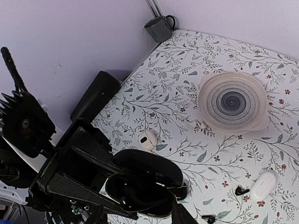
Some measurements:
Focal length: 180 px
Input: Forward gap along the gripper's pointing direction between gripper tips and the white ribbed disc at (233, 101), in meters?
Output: 0.322m
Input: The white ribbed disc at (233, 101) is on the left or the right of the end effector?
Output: right
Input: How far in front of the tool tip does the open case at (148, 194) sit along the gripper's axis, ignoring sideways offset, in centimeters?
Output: 1.8cm
